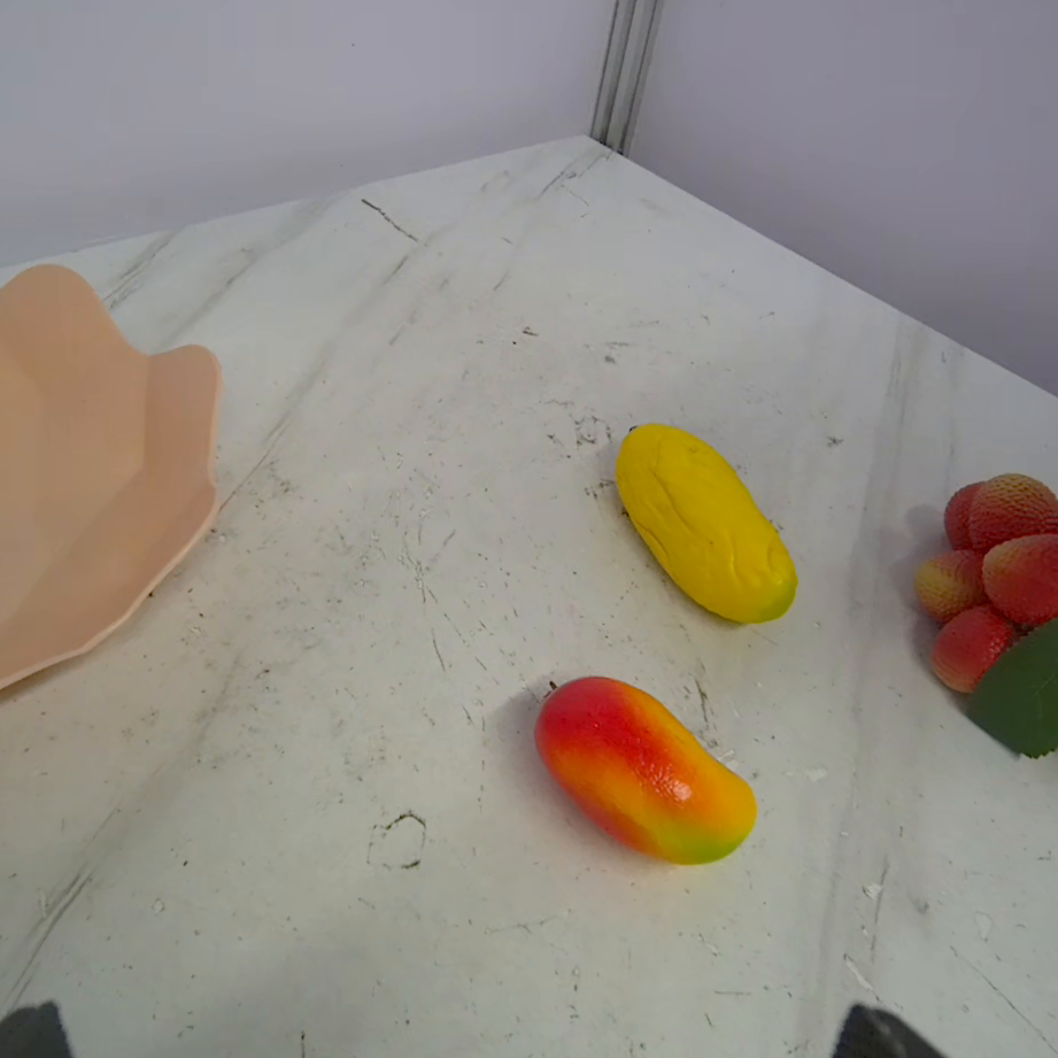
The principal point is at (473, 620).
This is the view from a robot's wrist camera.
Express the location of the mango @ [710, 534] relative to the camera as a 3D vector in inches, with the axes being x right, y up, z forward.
(4.4, 1.4, 13.7)
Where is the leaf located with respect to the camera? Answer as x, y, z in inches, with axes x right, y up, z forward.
(9.5, -1.2, 12.6)
